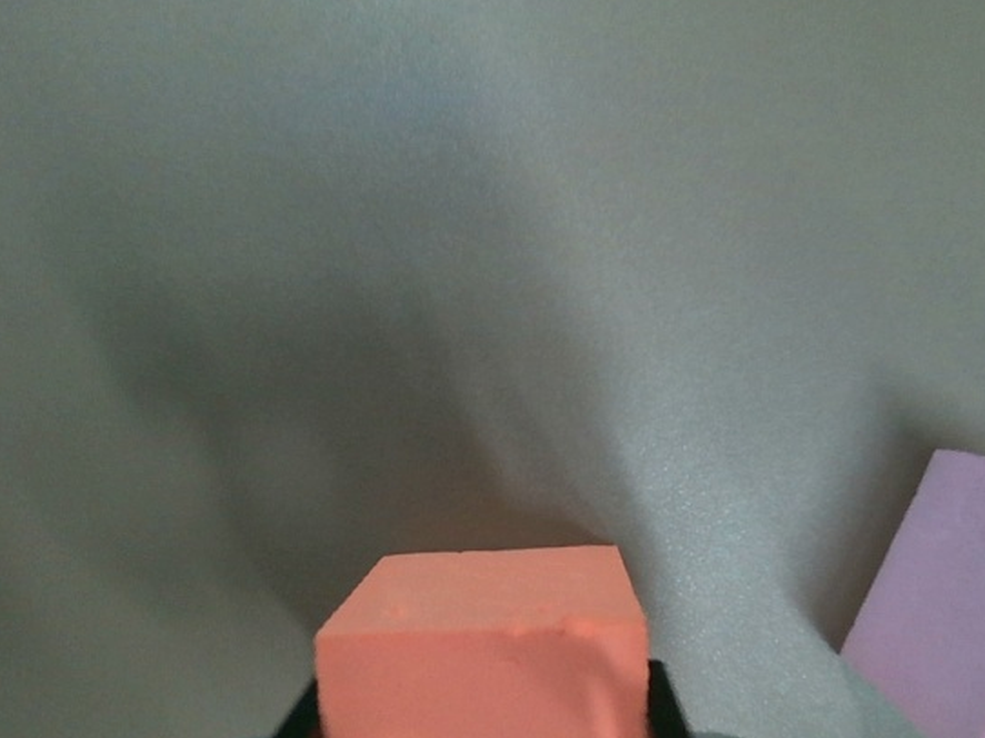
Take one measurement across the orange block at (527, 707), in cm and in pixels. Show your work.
Real size ≈ 5.7 cm
Endpoints: (320, 707), (646, 707)
Size in pixels = 646 − 320 = 326 px
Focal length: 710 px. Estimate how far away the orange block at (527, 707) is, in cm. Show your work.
Depth = focal length × real size / size in pixels = 710 × 5.7 / 326 = 12.4 cm
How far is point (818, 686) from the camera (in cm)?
18.7
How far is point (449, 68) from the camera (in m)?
0.18
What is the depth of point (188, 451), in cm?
18.1
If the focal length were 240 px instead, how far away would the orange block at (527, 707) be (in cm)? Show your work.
Depth = focal length × real size / size in pixels = 240 × 5.7 / 326 = 4.2 cm
